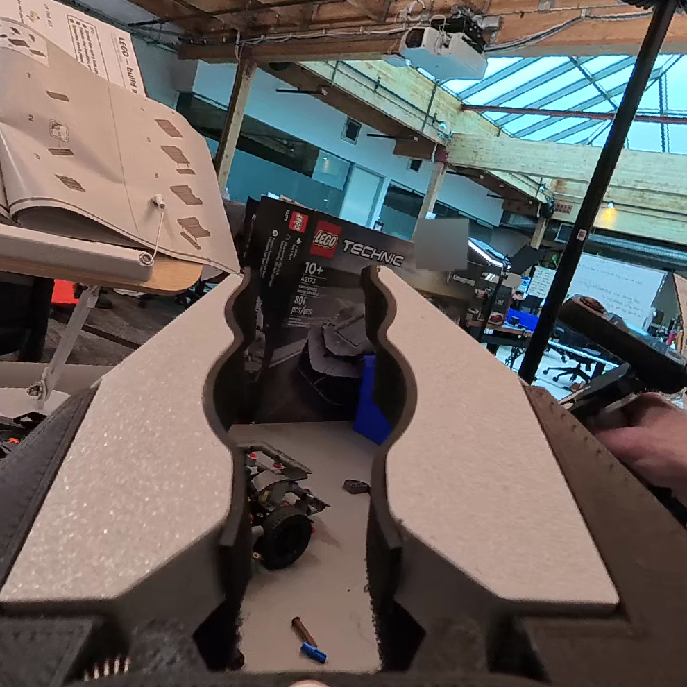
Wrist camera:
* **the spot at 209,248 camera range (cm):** 54.6
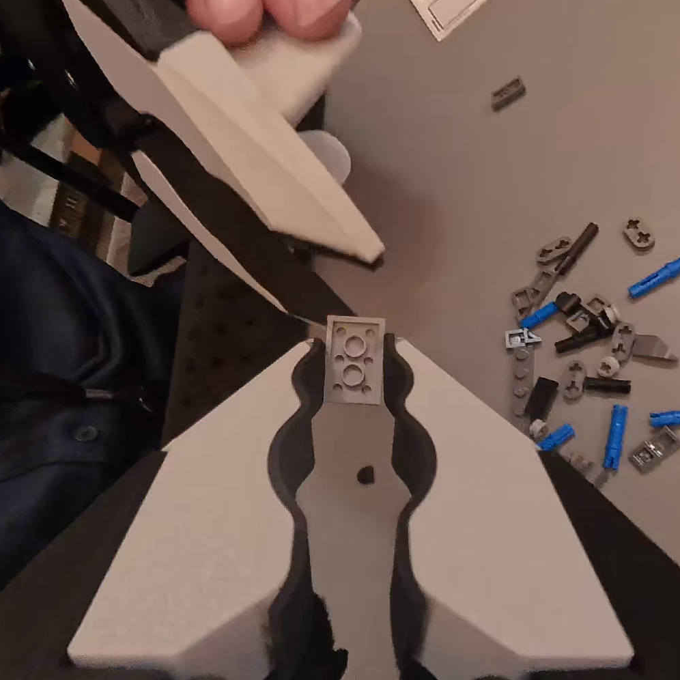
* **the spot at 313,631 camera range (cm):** 24.7
